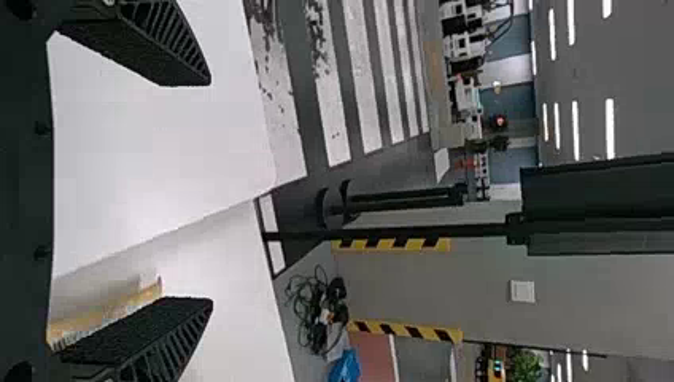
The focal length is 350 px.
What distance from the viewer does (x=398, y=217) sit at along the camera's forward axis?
105.47 inches

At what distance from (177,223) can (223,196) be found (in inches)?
3.24

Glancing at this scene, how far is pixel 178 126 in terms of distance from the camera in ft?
1.374

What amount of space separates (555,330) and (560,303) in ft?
0.544

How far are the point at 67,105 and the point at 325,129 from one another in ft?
7.053

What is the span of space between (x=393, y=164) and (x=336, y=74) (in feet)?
5.058

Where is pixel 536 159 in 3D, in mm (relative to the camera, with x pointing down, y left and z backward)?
(-1066, -6998, -12384)

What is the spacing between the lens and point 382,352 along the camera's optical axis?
10.348 feet

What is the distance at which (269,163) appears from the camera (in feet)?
1.899

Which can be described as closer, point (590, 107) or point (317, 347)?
point (317, 347)

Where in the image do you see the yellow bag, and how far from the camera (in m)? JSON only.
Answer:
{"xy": [120, 306], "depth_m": 0.353}

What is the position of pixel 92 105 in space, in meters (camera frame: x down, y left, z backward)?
(-0.080, 0.240, -0.329)

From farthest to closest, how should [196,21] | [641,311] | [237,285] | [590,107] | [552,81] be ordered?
[552,81], [590,107], [641,311], [237,285], [196,21]

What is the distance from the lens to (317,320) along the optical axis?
209.8cm

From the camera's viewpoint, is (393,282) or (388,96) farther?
(388,96)

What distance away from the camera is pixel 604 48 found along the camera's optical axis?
5.103 metres

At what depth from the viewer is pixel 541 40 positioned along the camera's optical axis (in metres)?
10.071

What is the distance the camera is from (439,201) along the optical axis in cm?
204.6
